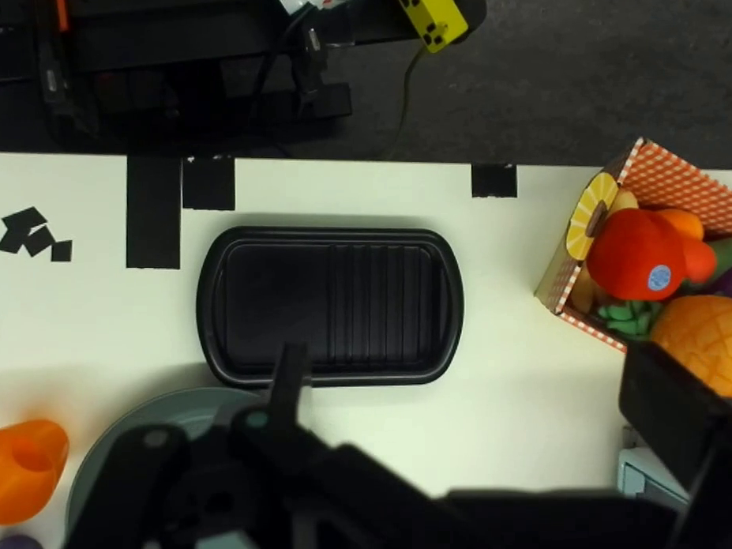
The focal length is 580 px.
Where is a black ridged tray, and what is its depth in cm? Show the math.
Location: (329, 304)
Edge pixels: (196, 307), (463, 307)
Apparent size = 463 - 196 = 267 px
Physical size ~ 25.9 cm
Distance from the camera = focal length * physical size / apparent size = 580 * 25.9 / 267 = 56.3 cm
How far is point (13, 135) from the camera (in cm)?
122.6
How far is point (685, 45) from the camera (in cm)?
144.6
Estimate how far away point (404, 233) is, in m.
0.569
